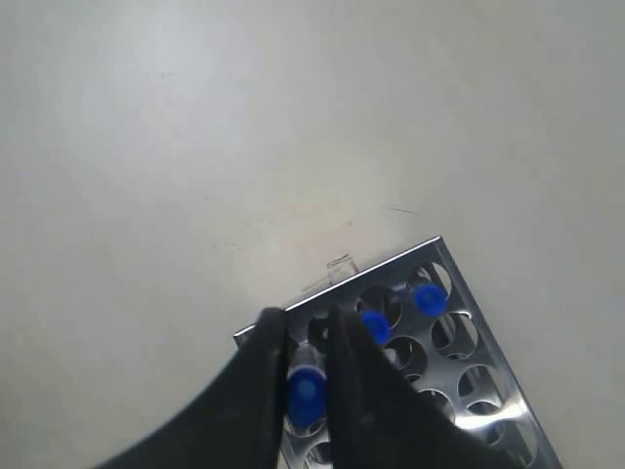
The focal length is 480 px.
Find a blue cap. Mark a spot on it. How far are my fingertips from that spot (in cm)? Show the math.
Where the fingertips would meet: pixel (308, 342), depth ≈ 12.0 cm
Blue cap: pixel (428, 295), depth ≈ 19.2 cm
Forward = object depth - fingertip depth = 19.2 - 12.0 = 7.2 cm
Right of the fingertips ≈ 4.7 cm
Down from the fingertips ≈ 0.0 cm
Distance = sqrt(forward^2 + right^2 + down^2) = sqrt(7.2^2 + 4.7^2 + 0.0^2) = 8.6 cm
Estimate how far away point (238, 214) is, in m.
0.32
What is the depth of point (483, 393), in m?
0.22
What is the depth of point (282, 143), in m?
0.33
